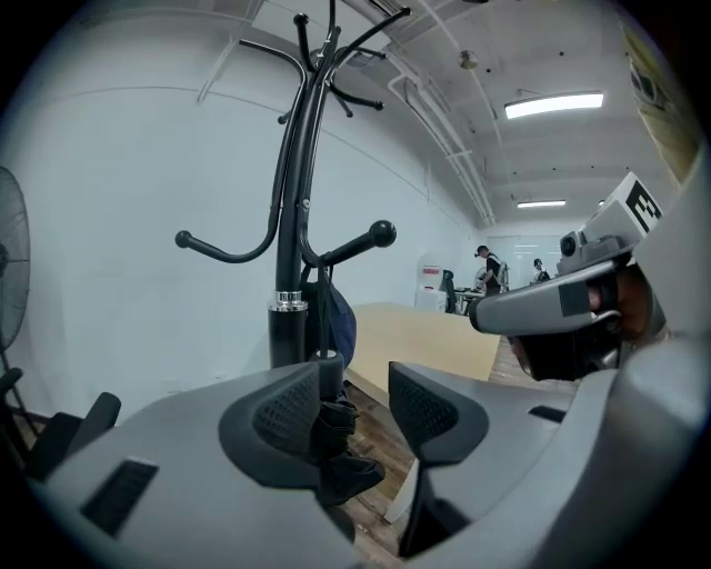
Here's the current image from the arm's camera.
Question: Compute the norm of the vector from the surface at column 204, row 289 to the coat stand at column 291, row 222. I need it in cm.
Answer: Around 98.3 cm, point to point.

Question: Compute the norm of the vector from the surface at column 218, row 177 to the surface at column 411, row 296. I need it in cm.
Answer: Around 238.3 cm, point to point.

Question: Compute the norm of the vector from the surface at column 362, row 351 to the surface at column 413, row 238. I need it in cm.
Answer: Around 204.3 cm, point to point.

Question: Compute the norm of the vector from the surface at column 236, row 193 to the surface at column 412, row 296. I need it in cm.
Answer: Around 226.4 cm, point to point.

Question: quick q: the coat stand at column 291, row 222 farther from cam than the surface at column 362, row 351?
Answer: No

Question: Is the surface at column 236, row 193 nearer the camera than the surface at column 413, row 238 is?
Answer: Yes

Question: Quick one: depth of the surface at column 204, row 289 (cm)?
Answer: Its depth is about 77.6 cm.

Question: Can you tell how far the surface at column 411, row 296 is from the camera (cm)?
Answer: About 228.8 cm.

